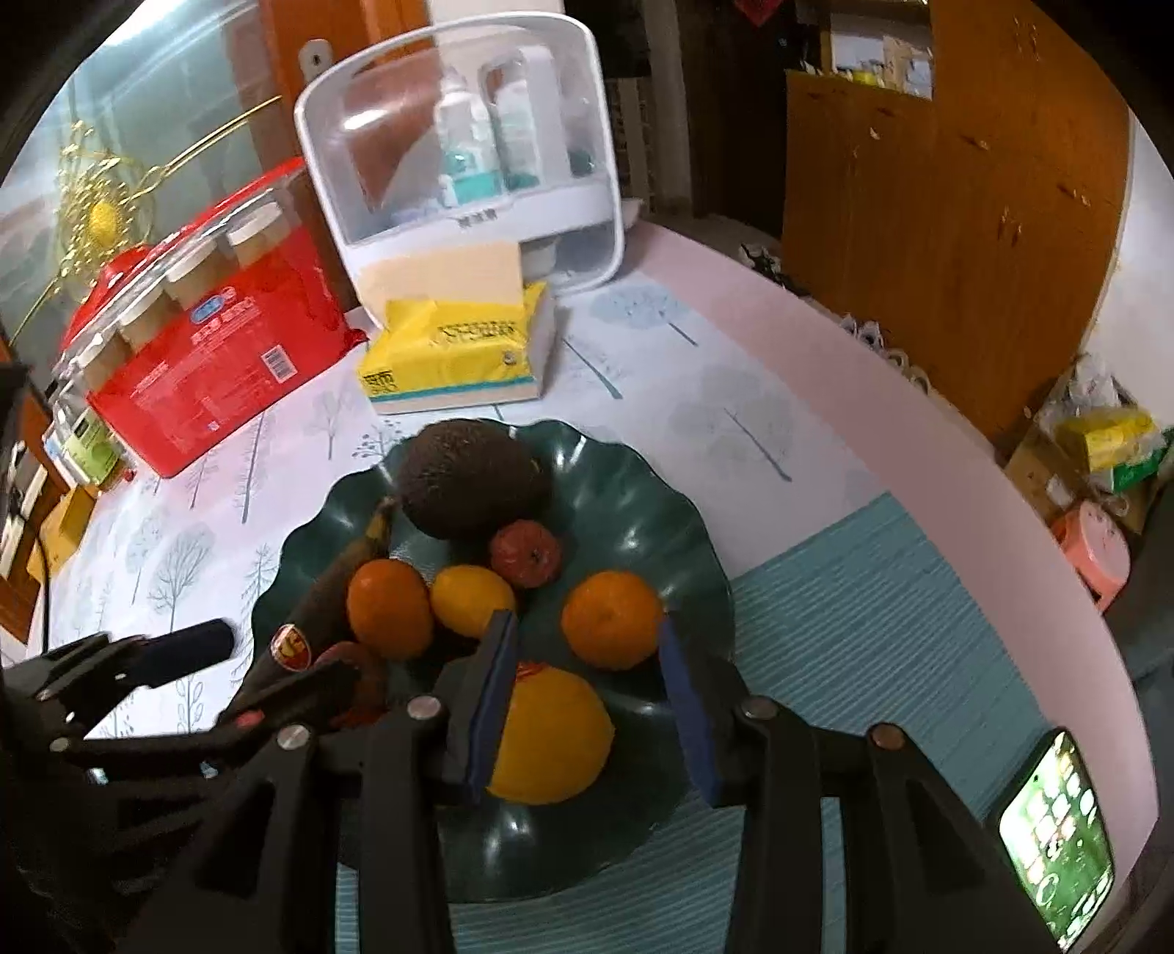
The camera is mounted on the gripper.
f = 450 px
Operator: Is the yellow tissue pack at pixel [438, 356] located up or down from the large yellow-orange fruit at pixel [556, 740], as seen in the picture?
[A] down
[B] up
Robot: B
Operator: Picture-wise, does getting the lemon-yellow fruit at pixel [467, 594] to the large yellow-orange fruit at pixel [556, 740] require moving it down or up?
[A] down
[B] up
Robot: A
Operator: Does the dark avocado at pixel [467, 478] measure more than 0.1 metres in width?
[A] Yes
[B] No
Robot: B
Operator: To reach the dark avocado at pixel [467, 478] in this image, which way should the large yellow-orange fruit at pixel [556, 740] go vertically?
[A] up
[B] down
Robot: A
